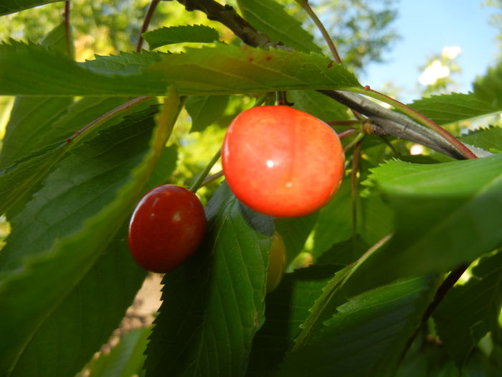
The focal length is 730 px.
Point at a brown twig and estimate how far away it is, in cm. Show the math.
Pixel: (436, 302)
Edges: (401, 359), (463, 264)
Apparent span = √((463 - 401)² + (359 - 264)²) = 113 px
Real span ≈ 2.6 cm
Distance from the camera = focal length · real span / apparent span = 730 · 2.6 / 113 = 16.8 cm
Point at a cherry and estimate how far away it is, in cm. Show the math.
Pixel: (282, 161)
Edges: (224, 139), (341, 181)
Apparent span = √((341 - 224)² + (181 - 139)²) = 124 px
Real span ≈ 2.5 cm
Distance from the camera = focal length · real span / apparent span = 730 · 2.5 / 124 = 14.7 cm
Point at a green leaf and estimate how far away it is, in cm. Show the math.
Pixel: (214, 296)
Edges: (184, 374), (247, 209)
Apparent span = √((247 - 184)² + (374 - 209)²) = 177 px
Real span ≈ 4.3 cm
Distance from the camera = focal length · real span / apparent span = 730 · 4.3 / 177 = 17.7 cm
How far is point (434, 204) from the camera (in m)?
0.116
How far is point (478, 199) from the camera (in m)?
0.121
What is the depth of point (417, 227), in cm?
11.4
